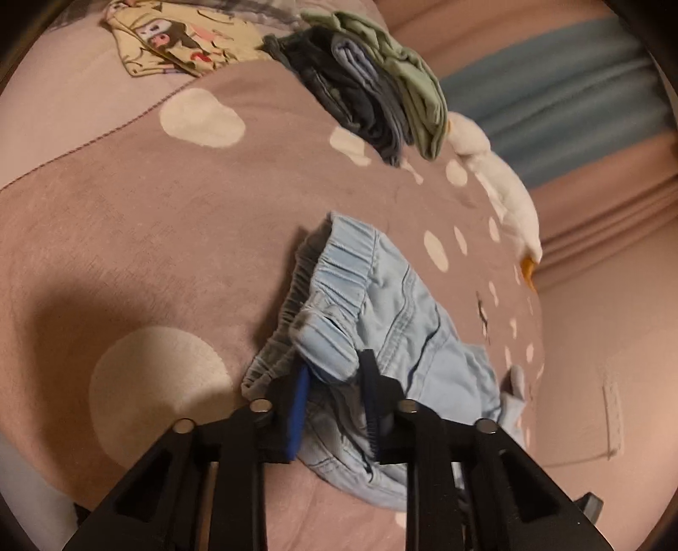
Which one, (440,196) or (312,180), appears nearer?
(312,180)

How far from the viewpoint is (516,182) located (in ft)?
2.319

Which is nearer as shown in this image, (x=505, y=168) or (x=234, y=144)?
(x=234, y=144)

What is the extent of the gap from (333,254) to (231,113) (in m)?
0.149

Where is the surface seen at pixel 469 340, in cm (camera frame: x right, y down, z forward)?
(19.8, 7.8, 35.6)

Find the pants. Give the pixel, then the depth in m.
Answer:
(406, 321), 0.152 m

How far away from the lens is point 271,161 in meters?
0.176

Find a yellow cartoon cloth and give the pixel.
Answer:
(178, 38)

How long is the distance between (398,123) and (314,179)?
195mm

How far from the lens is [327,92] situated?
26.1cm

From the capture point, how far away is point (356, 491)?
11.8cm

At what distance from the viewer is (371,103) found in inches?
10.98

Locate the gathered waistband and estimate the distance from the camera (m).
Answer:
(339,271), 0.131 m

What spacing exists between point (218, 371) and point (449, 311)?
11.86 inches

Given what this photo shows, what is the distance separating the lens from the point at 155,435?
2.90 inches

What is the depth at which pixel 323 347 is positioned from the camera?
0.354 ft

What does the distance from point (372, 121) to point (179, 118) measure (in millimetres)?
257

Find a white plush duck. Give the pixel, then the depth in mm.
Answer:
(504,198), 711 mm

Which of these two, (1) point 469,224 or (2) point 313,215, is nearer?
(2) point 313,215

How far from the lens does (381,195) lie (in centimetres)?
29.2

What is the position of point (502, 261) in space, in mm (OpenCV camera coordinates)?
(455, -78, 623)
